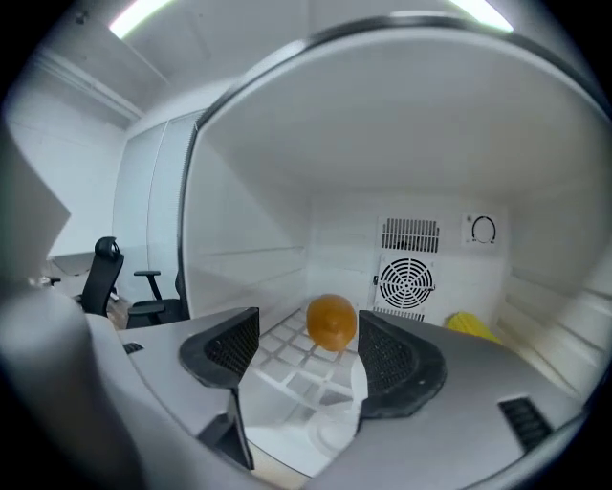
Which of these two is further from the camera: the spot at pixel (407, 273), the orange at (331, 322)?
Depth comparison of the spot at pixel (407, 273) and the orange at (331, 322): the farther is the spot at pixel (407, 273).
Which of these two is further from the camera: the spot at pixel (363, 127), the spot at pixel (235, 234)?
Depth comparison of the spot at pixel (363, 127) and the spot at pixel (235, 234): the farther is the spot at pixel (235, 234).
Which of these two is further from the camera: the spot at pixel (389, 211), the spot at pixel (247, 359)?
Depth comparison of the spot at pixel (389, 211) and the spot at pixel (247, 359): the farther is the spot at pixel (389, 211).
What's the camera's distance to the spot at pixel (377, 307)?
The camera depth at the spot at pixel (377, 307) is 20.8 cm.
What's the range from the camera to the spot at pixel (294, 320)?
Along the camera's viewing axis, the spot at pixel (294, 320) is 22.6 cm out.
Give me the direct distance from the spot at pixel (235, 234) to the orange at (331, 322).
Taking depth into account, the spot at pixel (235, 234) and the orange at (331, 322) are 14.4 cm apart.
